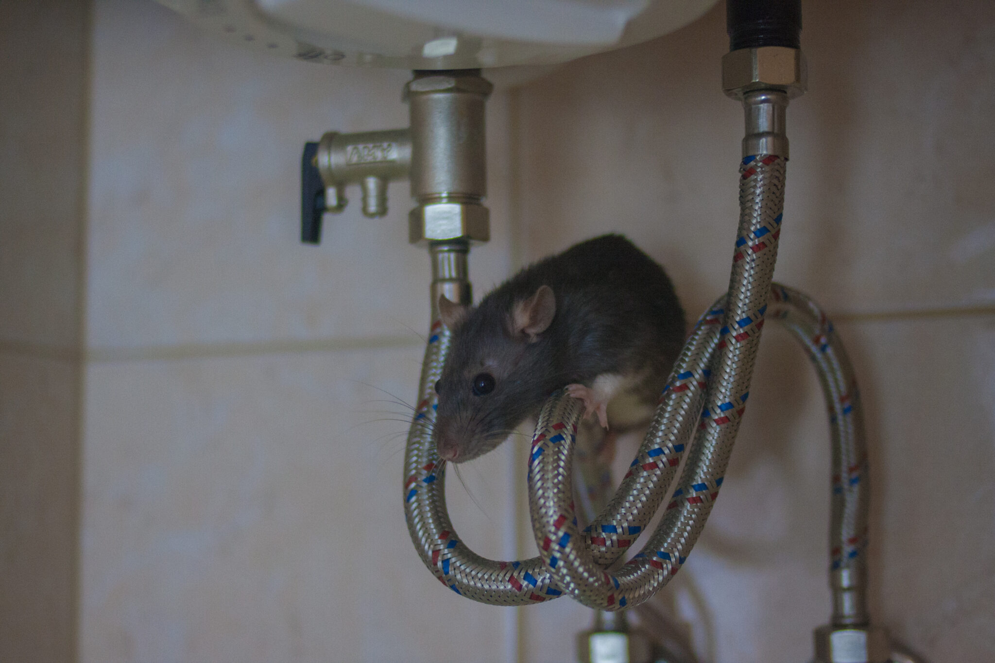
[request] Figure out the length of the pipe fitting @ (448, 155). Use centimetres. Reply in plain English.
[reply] The estimate for the length of the pipe fitting @ (448, 155) is 5.2 centimetres.
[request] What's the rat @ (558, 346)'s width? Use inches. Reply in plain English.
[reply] The real width of the rat @ (558, 346) is roughly 2.3 inches.
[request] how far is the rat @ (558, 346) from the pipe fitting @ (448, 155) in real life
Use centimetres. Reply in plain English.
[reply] The Euclidean distance from the pipe fitting @ (448, 155) to the rat @ (558, 346) measures 7.1 centimetres.
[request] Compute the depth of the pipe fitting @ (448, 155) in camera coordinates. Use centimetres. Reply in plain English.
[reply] In this image, the depth of the pipe fitting @ (448, 155) is roughly 41.8 centimetres.
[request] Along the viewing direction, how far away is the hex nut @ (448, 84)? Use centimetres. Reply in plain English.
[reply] The distance between the lens and the hex nut @ (448, 84) is 41.7 centimetres.
